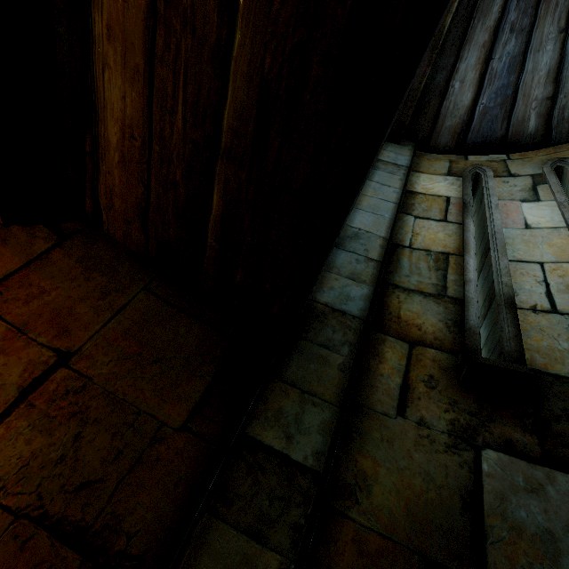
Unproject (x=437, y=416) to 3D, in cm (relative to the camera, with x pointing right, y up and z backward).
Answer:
(99, -85, -183)

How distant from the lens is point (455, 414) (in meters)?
1.83

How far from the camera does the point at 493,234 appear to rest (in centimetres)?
304

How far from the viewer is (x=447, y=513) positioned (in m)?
1.49

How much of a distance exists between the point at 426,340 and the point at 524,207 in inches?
94.3

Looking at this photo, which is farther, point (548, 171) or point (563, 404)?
point (548, 171)

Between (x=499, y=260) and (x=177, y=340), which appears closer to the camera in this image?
(x=177, y=340)

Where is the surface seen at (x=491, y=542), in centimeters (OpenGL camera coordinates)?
(101, -127, -139)

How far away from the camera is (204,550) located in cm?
129

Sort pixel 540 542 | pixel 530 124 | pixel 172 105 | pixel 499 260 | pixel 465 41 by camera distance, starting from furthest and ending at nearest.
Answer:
pixel 530 124
pixel 465 41
pixel 499 260
pixel 540 542
pixel 172 105

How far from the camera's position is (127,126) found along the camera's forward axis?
1.44 metres

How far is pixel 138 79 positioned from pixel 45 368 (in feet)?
5.33

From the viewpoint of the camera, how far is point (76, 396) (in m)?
1.63

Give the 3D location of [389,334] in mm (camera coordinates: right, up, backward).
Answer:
(846, -403, -2285)

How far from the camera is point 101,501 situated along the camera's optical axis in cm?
142

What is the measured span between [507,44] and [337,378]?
15.7ft

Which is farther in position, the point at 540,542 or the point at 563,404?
the point at 563,404

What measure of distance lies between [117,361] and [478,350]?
254 centimetres

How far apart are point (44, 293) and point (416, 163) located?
493cm

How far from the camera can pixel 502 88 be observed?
12.8 ft

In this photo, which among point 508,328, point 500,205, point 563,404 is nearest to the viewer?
point 563,404

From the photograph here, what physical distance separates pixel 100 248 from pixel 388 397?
2.35m

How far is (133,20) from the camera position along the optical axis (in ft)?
3.55
